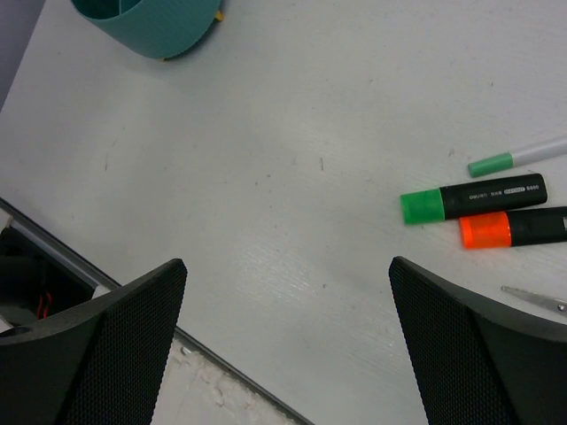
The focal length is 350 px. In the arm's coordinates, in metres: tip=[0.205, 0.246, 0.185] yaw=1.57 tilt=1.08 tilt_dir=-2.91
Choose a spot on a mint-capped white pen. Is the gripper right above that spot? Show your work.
Mint-capped white pen: pixel (547, 150)
Where the gripper would land: (365, 266)
Error right in the picture ≈ 0.143 m
Error up in the picture ≈ 0.089 m
Picture right, in the arm's axes = (cos(yaw), sin(yaw)) = (cos(1.57), sin(1.57)) = (0.001, 1.000)
Picture up, in the arm's axes = (-sin(yaw), cos(yaw)) = (-1.000, 0.001)
Move = error right × picture right + error up × picture up = 0.143 × (0.001, 1.000) + 0.089 × (-1.000, 0.001) = (-0.089, 0.143) m
Goal = tip + move = (0.205, 0.246) + (-0.089, 0.143) = (0.116, 0.389) m
Distance to move = √((-0.089)² + 0.143²) = 0.168 m
Lined up (within 0.02 m)? 0.168 ≥ 0.02, so no
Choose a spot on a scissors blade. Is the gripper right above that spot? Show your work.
Scissors blade: pixel (554, 305)
Where the gripper would land: (365, 266)
Error right in the picture ≈ 0.137 m
Error up in the picture ≈ -0.029 m
Picture right, in the arm's axes = (cos(yaw), sin(yaw)) = (cos(1.57), sin(1.57)) = (0.001, 1.000)
Picture up, in the arm's axes = (-sin(yaw), cos(yaw)) = (-1.000, 0.001)
Move = error right × picture right + error up × picture up = 0.137 × (0.001, 1.000) + (-0.029) × (-1.000, 0.001) = (0.029, 0.137) m
Goal = tip + move = (0.205, 0.246) + (0.029, 0.137) = (0.234, 0.383) m
Distance to move = √(0.029² + 0.137²) = 0.140 m
Lined up (within 0.02 m)? 0.140 ≥ 0.02, so no
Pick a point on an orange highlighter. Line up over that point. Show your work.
Orange highlighter: pixel (536, 226)
Where the gripper would land: (365, 266)
Error right in the picture ≈ 0.128 m
Error up in the picture ≈ 0.028 m
Picture right, in the arm's axes = (cos(yaw), sin(yaw)) = (cos(1.57), sin(1.57)) = (0.001, 1.000)
Picture up, in the arm's axes = (-sin(yaw), cos(yaw)) = (-1.000, 0.001)
Move = error right × picture right + error up × picture up = 0.128 × (0.001, 1.000) + 0.028 × (-1.000, 0.001) = (-0.028, 0.128) m
Goal = tip + move = (0.205, 0.246) + (-0.028, 0.128) = (0.177, 0.374) m
Distance to move = √((-0.028)² + 0.128²) = 0.131 m
Lined up before moving (within 0.02 m)? 0.131 ≥ 0.02, so no
